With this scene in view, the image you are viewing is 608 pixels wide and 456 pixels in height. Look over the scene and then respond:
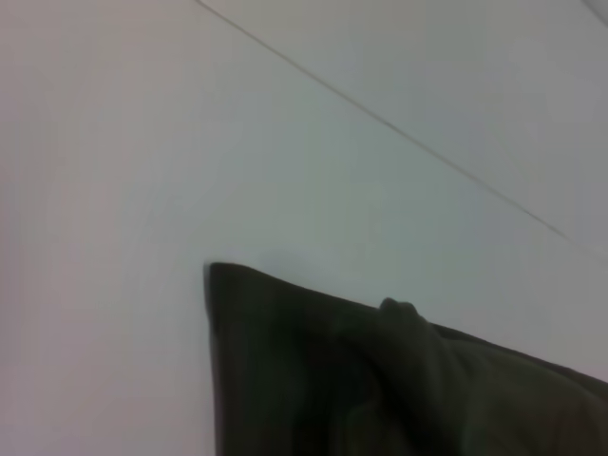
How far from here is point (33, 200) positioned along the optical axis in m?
0.188

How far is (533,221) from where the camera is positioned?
42.6 cm

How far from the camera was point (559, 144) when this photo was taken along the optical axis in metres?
0.541

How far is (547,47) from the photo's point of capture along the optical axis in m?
0.675

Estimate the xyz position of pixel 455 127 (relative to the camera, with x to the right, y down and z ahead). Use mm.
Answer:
(113, -75, 418)

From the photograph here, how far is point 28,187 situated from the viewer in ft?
0.621

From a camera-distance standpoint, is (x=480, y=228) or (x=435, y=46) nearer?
(x=480, y=228)

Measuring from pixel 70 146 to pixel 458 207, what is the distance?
241 millimetres

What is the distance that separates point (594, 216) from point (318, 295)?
370 mm

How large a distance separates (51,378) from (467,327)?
0.704 feet

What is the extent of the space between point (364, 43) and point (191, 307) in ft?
0.828

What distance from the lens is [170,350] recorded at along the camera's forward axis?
0.194m

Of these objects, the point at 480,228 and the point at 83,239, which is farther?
the point at 480,228

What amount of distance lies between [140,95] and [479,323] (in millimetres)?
210

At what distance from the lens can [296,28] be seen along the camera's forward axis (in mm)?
343

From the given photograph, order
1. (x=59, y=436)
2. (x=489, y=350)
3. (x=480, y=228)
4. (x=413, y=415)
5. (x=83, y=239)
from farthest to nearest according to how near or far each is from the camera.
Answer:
(x=480, y=228), (x=489, y=350), (x=413, y=415), (x=83, y=239), (x=59, y=436)

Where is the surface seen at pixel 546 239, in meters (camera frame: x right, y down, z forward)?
(0.181, 0.006, 0.425)

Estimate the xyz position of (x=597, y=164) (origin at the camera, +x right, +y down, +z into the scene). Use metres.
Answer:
(0.300, -0.067, 0.585)

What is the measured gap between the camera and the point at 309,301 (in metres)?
0.237

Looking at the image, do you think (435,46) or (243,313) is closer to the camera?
(243,313)

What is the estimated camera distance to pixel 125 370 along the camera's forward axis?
0.594ft

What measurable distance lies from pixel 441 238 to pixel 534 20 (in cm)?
48.2

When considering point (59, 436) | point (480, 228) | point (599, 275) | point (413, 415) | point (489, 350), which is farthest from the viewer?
point (599, 275)
